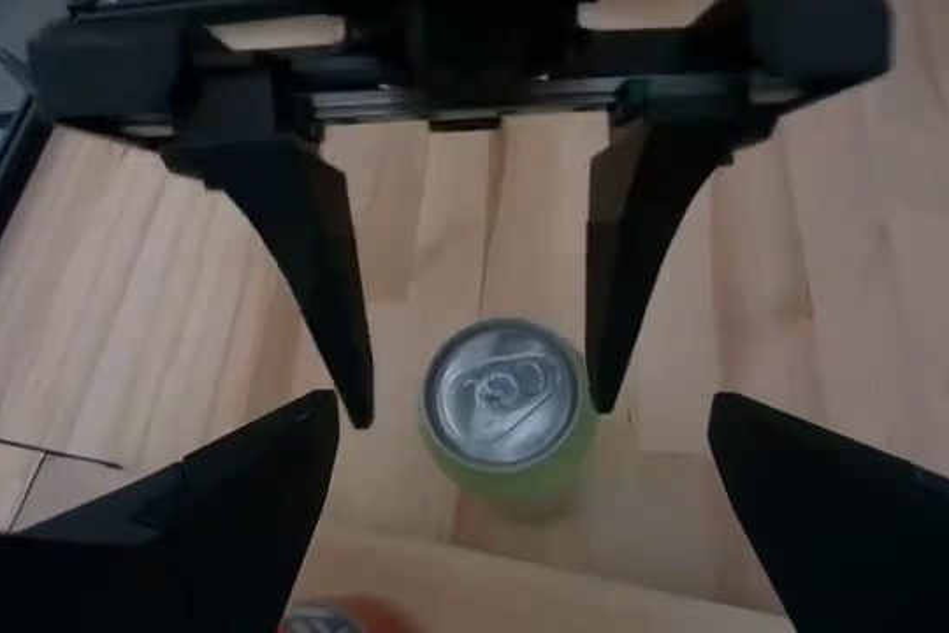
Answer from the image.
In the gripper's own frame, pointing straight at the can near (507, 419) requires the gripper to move down.
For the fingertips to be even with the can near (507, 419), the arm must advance 70 mm.
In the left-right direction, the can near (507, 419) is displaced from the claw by 1 mm to the left.
